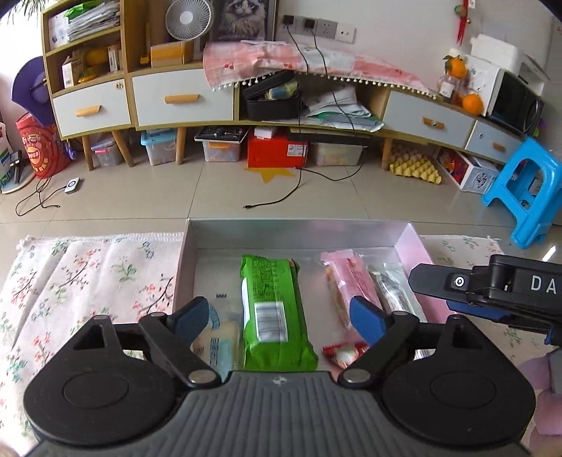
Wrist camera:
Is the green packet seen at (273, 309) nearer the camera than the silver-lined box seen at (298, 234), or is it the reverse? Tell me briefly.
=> Going with the green packet.
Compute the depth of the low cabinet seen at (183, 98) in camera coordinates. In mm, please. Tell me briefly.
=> It's roughly 743 millimetres from the lens.
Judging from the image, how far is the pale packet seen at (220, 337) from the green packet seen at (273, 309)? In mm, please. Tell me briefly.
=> Close to 50 millimetres.
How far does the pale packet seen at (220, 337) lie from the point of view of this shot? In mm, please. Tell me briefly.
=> The depth is 193 millimetres.
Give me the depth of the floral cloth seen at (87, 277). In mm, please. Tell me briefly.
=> It's about 231 millimetres away.
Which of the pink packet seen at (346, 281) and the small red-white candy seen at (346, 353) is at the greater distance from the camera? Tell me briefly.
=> It's the pink packet.
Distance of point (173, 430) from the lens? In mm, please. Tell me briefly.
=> Point (173, 430) sits about 39 millimetres away.
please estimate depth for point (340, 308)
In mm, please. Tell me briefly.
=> Maybe 232 millimetres.
